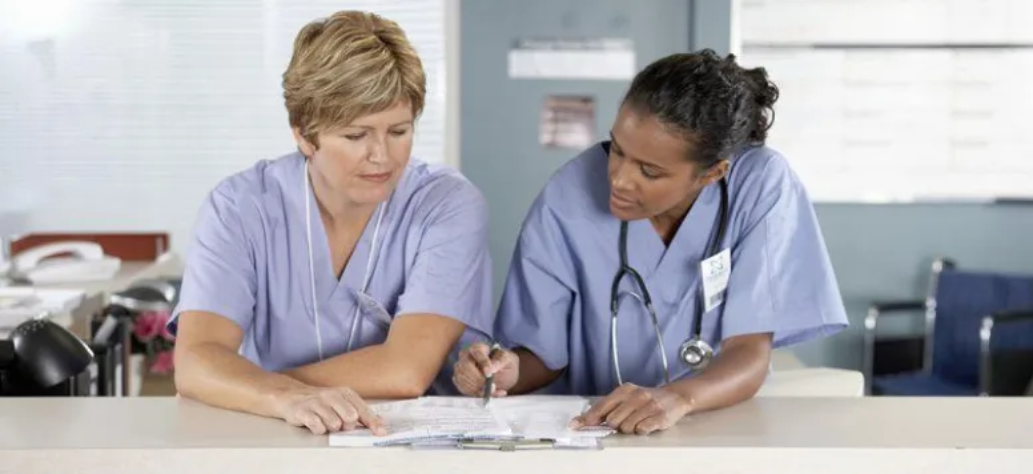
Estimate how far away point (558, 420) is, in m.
1.557
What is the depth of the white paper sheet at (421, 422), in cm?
150.8
